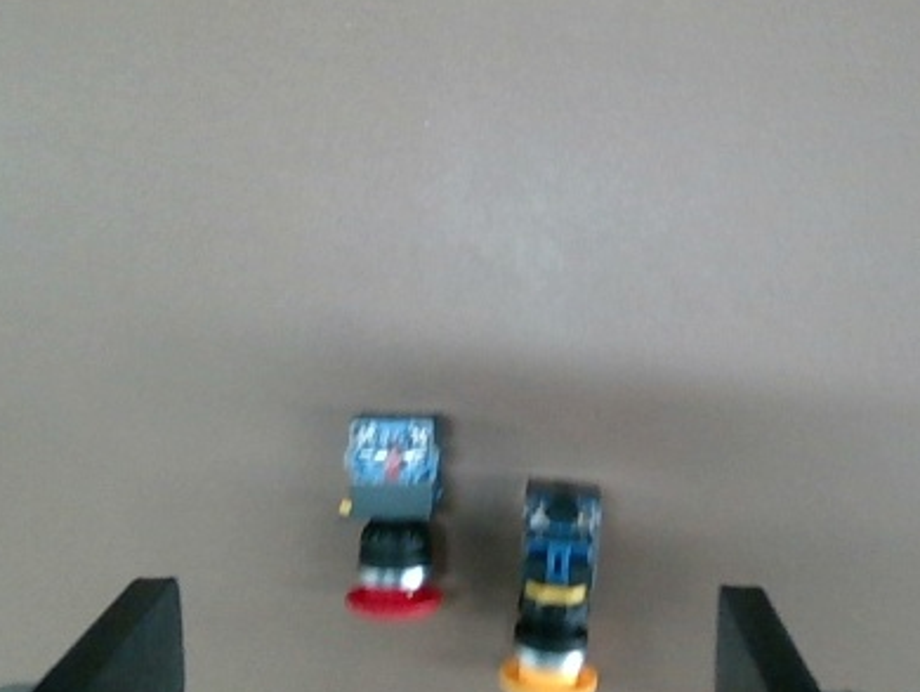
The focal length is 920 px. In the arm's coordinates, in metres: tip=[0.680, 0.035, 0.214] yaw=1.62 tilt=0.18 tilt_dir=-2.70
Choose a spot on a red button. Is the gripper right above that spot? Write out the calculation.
Red button: pixel (392, 523)
Where the gripper would land: (523, 443)
Gap right in the image ≈ -0.049 m
Gap up in the image ≈ -0.027 m
Image right, in the arm's axes = (cos(yaw), sin(yaw)) = (cos(1.62), sin(1.62)) = (-0.049, 0.999)
Image up, in the arm's axes = (-sin(yaw), cos(yaw)) = (-0.999, -0.049)
Move = gap right × image right + gap up × image up = -0.049 × (-0.049, 0.999) + (-0.027) × (-0.999, -0.049) = (0.029, -0.048) m
Goal = tip + move = (0.680, 0.035) + (0.029, -0.048) = (0.709, -0.013) m
Distance to move = √(0.029² + (-0.048)²) = 0.056 m
Lined up (within 0.02 m)? 0.056 ≥ 0.02, so no
